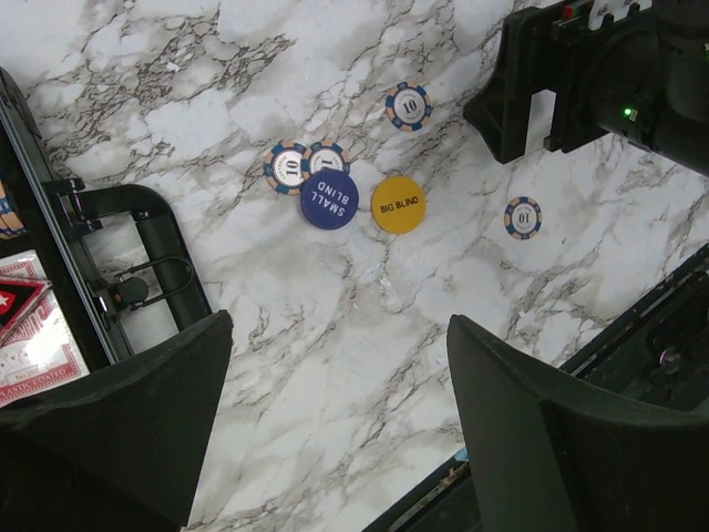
What is the depth value of the yellow BIG BLIND disc at column 400, row 198? Roughly is fine. approximately 36 centimetres
Is the dark blue disc at column 328, row 194 on the left or right of the gripper as seen in the photo? left
Is the yellow BIG BLIND disc at column 400, row 198 sitting left or right of the fingertips? right
Report the distance the dark blue disc at column 328, row 194 lies ahead of the fingertips along the gripper's heading. Roughly is fine. approximately 18 centimetres
